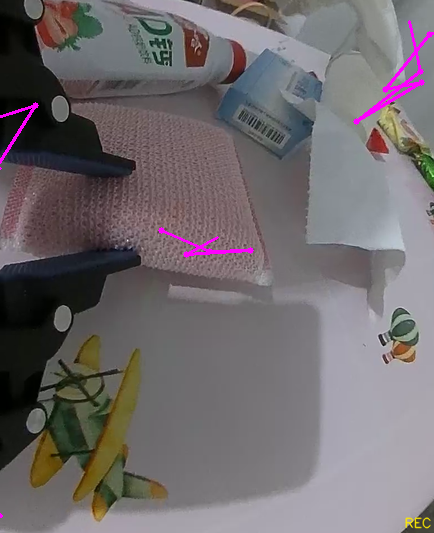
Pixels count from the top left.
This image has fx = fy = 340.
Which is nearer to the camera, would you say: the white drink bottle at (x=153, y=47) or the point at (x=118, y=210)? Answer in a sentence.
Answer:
That's the point at (x=118, y=210).
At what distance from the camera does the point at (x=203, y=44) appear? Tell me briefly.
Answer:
Around 20.2 cm.
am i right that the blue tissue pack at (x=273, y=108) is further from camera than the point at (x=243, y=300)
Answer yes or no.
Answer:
yes
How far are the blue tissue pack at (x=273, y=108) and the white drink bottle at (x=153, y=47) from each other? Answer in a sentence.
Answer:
They're about 9.8 cm apart.
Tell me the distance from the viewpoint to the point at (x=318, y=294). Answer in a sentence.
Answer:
I'd say 20.1 cm.
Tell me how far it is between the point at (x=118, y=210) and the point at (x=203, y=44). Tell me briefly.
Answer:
Straight line: 16.1 cm.
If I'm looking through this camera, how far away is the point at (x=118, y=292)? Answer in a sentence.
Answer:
The depth is 14.9 cm.
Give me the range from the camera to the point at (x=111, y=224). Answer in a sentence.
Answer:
I'd say 11.3 cm.
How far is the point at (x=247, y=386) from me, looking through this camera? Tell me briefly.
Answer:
15.4 cm.
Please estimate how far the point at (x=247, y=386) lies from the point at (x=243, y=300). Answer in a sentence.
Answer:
It's about 4.4 cm.
